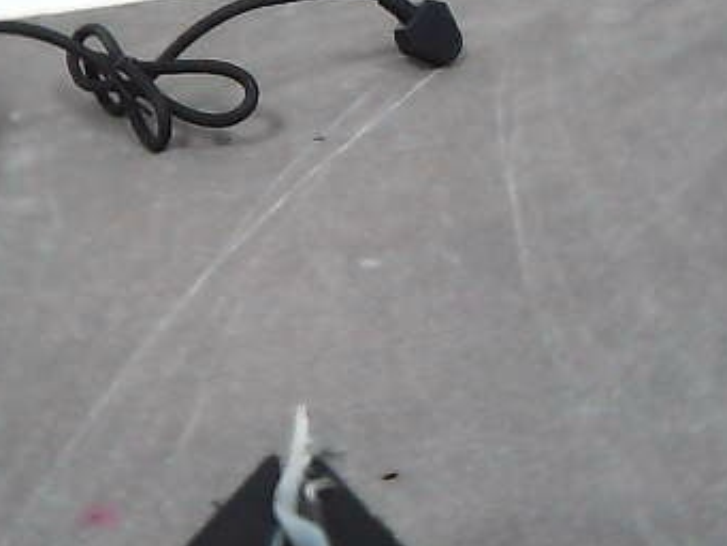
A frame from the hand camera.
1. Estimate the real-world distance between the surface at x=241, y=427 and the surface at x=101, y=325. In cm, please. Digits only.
9.0
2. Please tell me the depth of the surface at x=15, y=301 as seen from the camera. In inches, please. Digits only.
15.4
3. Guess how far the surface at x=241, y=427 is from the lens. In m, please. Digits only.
0.317
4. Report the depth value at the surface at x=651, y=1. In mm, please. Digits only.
615
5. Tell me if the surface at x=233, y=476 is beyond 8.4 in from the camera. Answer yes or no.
Yes
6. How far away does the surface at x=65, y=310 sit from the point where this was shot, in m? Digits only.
0.385
